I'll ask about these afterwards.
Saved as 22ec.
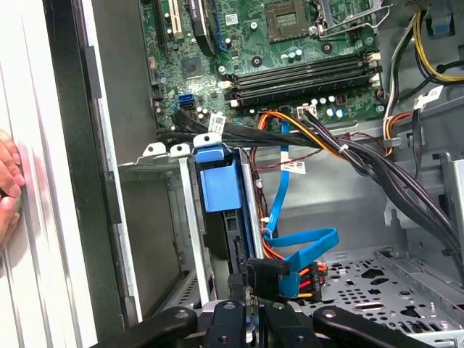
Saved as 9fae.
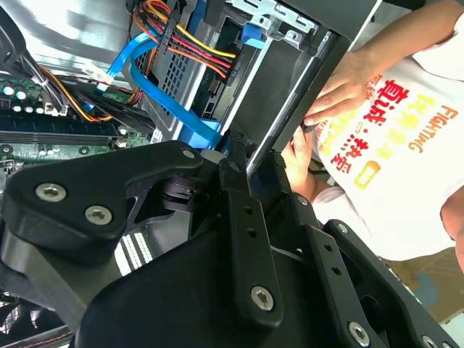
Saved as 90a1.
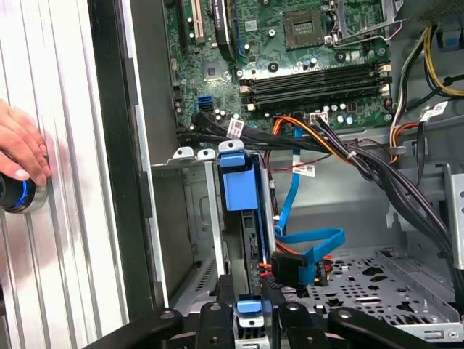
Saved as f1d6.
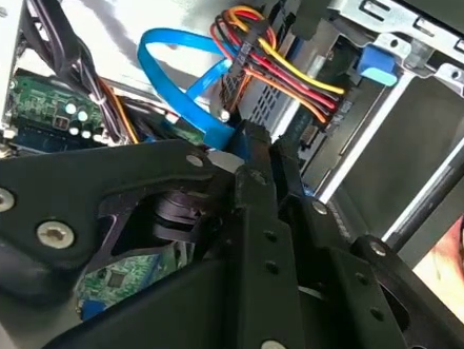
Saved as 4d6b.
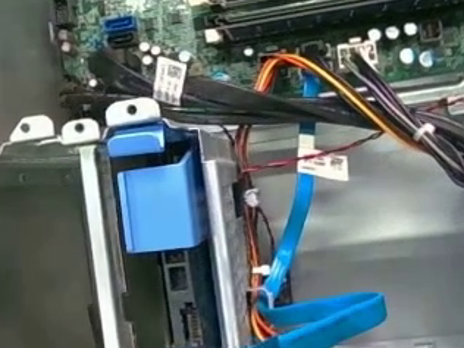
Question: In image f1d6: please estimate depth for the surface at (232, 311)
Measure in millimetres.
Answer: around 70 mm

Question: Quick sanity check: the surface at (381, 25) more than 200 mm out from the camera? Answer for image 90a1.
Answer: yes

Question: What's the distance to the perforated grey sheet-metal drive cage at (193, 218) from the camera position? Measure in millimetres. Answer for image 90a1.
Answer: around 361 mm

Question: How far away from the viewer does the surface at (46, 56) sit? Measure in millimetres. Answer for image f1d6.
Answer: around 219 mm

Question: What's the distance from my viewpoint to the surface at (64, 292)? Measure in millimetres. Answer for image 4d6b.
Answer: around 294 mm

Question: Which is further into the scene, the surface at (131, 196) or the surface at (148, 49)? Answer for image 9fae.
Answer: the surface at (148, 49)

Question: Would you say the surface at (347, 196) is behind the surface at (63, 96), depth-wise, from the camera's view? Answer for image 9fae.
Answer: yes

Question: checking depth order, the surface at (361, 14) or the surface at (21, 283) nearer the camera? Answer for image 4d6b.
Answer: the surface at (21, 283)

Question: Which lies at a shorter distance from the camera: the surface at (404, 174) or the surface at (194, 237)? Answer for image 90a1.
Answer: the surface at (404, 174)

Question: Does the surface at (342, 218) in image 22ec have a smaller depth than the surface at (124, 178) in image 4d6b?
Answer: no

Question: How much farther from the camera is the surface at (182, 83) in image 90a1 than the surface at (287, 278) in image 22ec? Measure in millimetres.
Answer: 228 mm

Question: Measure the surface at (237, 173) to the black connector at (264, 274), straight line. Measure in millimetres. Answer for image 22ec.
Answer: around 85 mm

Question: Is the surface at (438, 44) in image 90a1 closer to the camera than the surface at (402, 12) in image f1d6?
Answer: no

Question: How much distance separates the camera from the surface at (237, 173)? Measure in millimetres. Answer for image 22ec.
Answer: around 186 mm

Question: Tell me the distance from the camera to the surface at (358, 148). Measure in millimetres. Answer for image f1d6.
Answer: around 204 mm

